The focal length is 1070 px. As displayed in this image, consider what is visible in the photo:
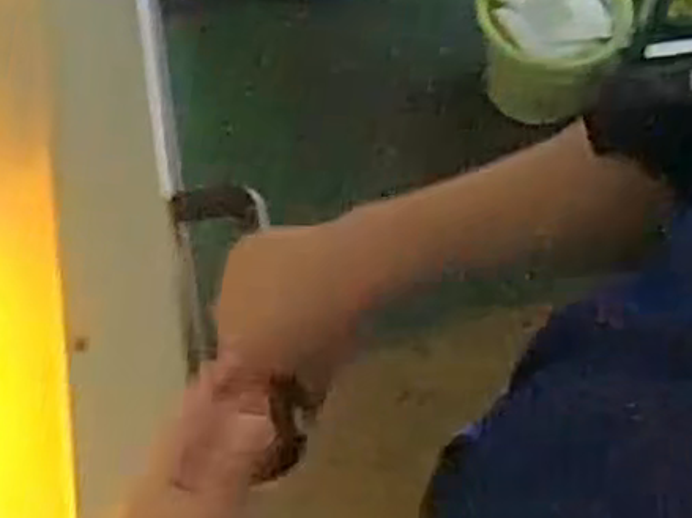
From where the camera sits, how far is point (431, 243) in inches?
21.89

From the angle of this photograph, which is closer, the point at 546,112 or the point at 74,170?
the point at 74,170

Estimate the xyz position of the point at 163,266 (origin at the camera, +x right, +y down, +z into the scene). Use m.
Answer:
(-0.170, 0.007, 0.999)

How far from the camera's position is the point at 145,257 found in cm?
99.4

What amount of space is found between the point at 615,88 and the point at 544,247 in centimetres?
141.6

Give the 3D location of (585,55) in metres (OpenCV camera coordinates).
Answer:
(0.413, -0.350, 1.825)

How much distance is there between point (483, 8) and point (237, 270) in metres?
1.358

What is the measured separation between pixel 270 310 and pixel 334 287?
3.7 cm

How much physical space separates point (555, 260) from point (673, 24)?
1.570 metres

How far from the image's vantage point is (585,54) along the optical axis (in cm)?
182.2

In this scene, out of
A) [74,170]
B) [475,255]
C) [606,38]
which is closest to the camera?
[475,255]

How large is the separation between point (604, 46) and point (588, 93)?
0.116 m

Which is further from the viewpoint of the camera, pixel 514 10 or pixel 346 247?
pixel 514 10

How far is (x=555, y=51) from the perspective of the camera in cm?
182.4

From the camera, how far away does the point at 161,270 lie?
3.278 ft

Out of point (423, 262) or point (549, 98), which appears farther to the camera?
point (549, 98)

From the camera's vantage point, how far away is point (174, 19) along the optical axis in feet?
6.985

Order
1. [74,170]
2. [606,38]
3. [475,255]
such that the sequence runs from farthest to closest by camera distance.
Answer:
[606,38] > [74,170] > [475,255]

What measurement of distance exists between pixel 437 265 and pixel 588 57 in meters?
1.370

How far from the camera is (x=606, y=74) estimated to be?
1861mm

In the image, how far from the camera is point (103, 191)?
0.969m

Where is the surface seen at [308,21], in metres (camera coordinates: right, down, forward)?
(-0.081, -0.513, 2.293)

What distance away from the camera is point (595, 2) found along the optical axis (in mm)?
1809
